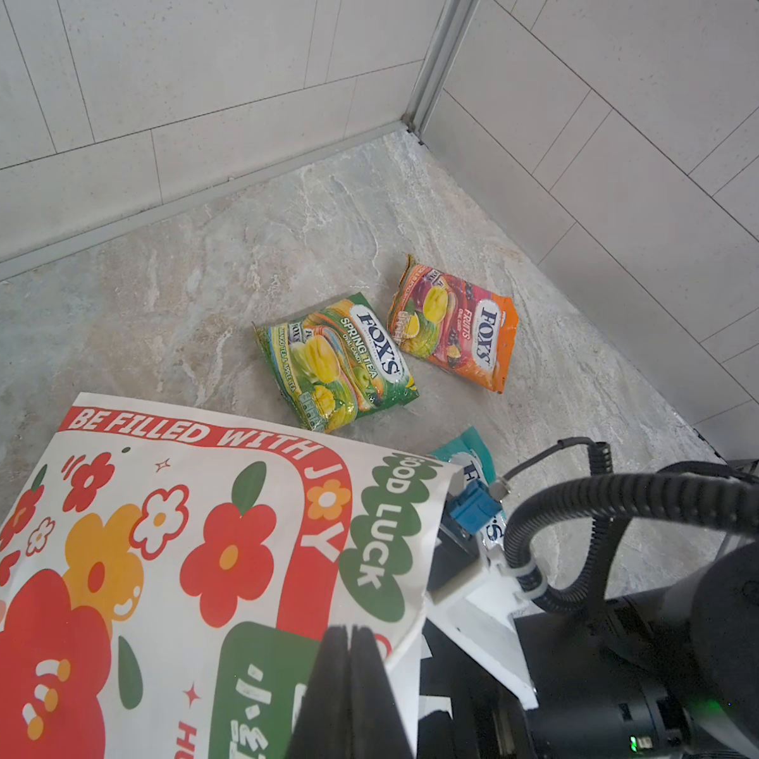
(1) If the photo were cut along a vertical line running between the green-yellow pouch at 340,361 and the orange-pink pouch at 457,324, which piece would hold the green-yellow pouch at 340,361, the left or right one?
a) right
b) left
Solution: b
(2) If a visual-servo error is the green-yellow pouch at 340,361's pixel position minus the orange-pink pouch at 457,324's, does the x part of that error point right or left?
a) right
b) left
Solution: b
